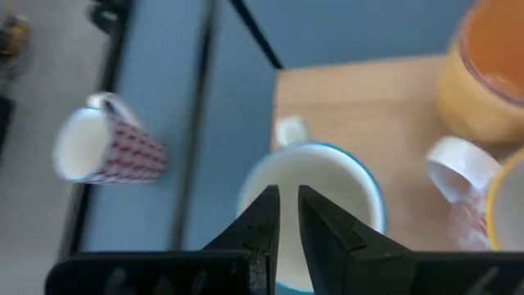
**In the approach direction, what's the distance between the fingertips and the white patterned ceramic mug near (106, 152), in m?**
0.162

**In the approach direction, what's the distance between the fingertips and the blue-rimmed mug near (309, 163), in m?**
0.039

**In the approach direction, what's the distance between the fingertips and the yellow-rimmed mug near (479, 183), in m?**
0.021

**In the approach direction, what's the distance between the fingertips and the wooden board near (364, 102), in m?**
0.157

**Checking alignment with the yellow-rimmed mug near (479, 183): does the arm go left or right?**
right

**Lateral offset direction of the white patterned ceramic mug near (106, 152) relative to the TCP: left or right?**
left

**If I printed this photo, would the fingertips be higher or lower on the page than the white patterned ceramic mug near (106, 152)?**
lower

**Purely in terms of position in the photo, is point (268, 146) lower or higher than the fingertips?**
higher

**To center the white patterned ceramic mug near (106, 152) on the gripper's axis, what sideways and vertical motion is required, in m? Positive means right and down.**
-0.176, 0.042

